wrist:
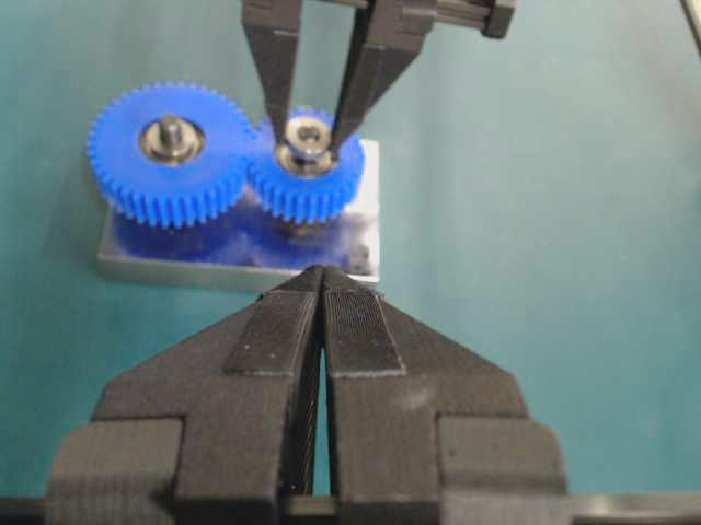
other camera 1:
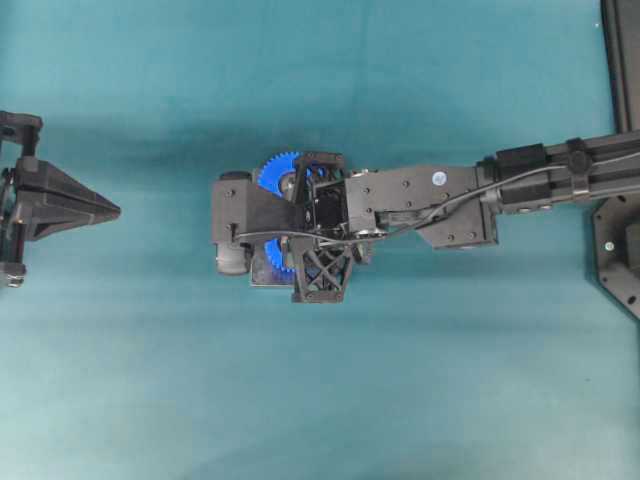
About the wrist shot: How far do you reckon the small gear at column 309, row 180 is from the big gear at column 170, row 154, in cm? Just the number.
6.3
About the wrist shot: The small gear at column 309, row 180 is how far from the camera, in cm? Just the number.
31.0
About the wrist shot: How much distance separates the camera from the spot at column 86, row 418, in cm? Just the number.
30.0
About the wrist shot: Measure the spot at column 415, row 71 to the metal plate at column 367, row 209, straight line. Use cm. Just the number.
12.8
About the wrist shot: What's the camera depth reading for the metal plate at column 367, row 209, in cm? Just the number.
35.6
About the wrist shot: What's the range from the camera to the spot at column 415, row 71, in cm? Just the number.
43.7
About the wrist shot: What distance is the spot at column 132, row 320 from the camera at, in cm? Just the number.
32.6
